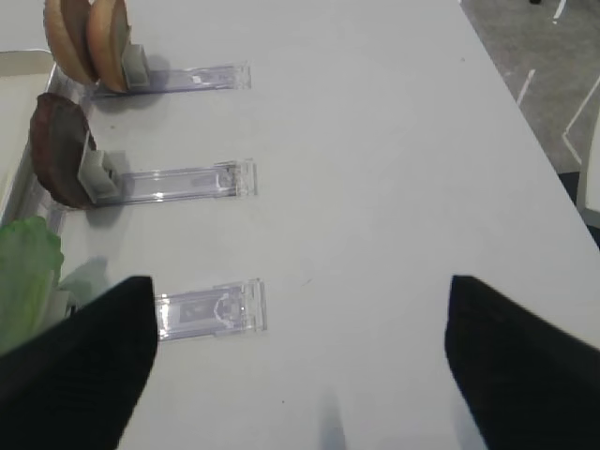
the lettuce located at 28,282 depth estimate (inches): 11.3
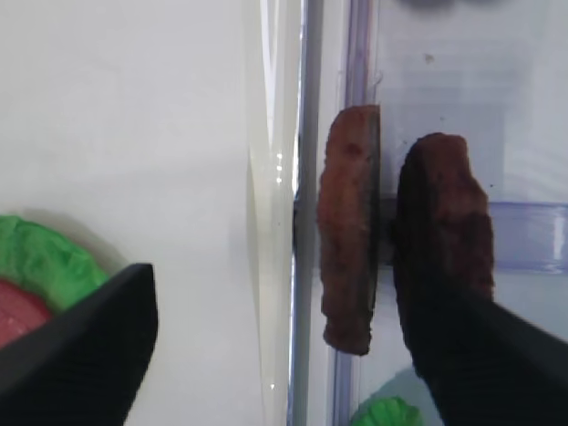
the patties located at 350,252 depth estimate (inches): 5.3
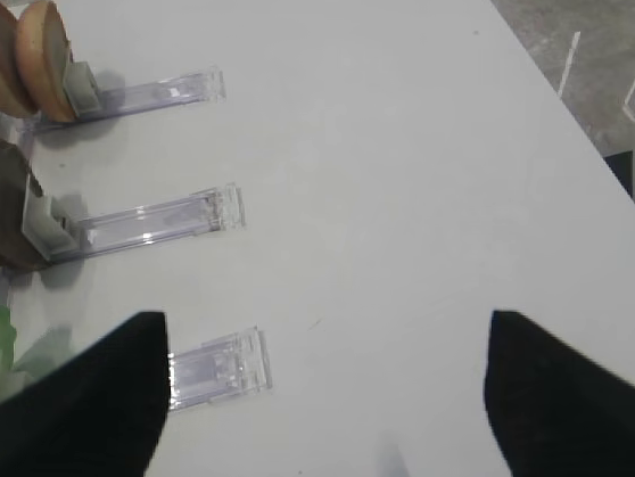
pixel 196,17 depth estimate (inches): 22.5
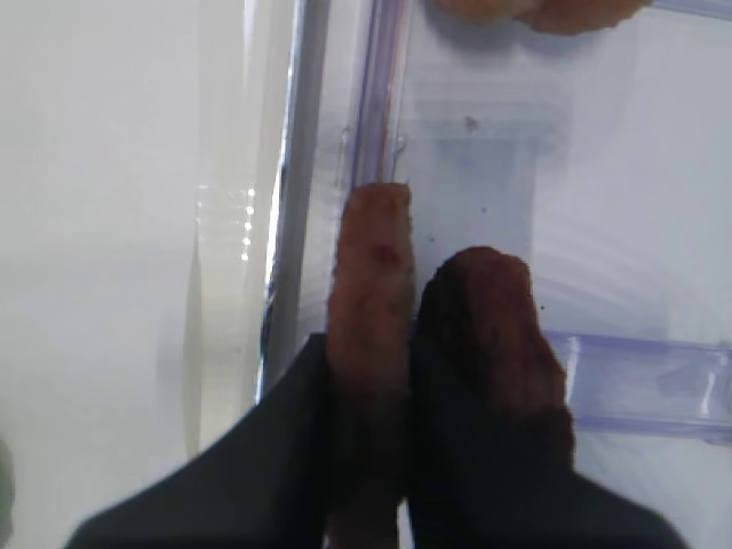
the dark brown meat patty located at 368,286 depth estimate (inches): 4.1
